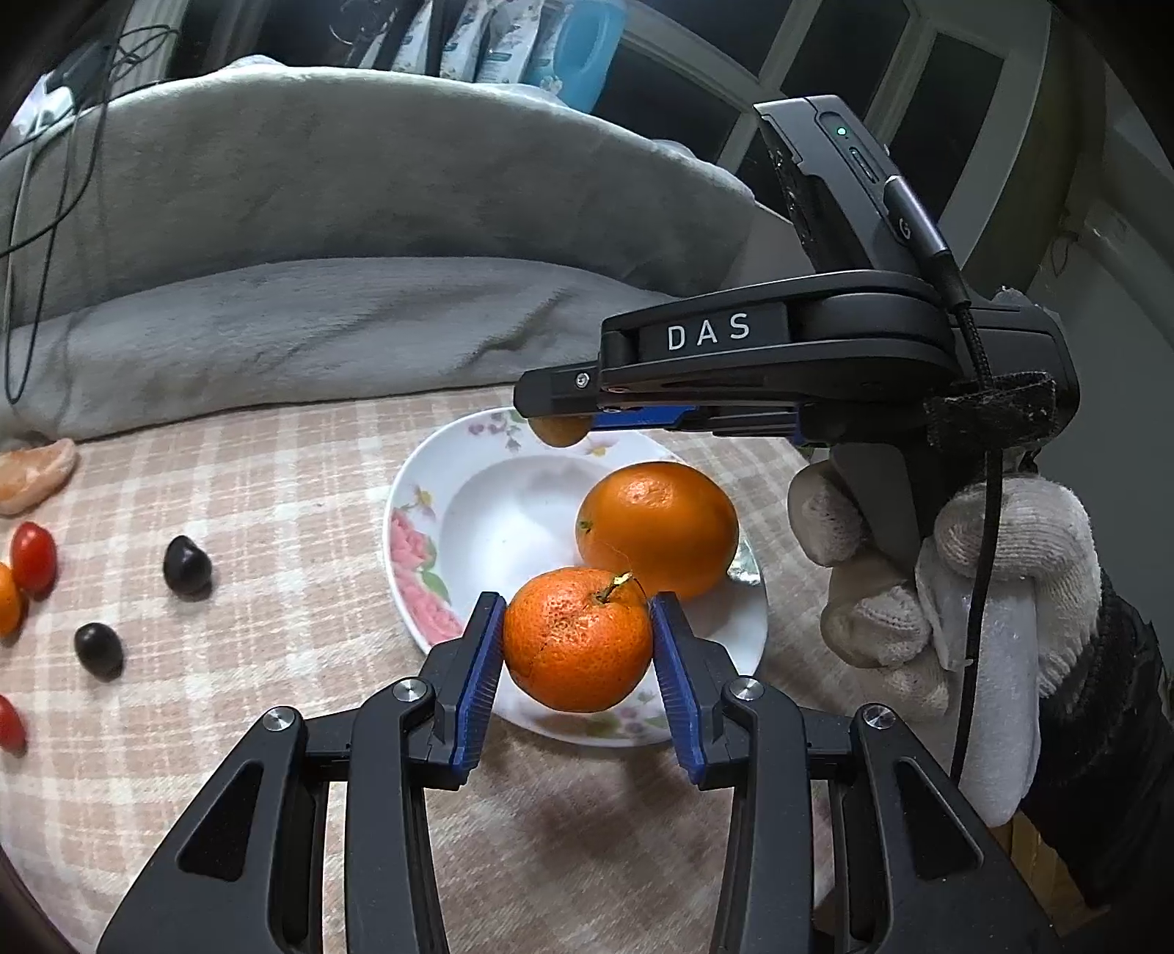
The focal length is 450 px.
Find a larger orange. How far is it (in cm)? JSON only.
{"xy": [658, 521], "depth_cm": 17.5}
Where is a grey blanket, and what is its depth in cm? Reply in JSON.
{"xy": [328, 329], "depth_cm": 22.5}
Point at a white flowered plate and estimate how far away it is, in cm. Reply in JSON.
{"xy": [483, 505], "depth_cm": 21.4}
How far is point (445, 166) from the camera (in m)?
0.222
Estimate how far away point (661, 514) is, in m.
0.177
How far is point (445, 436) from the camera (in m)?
0.207
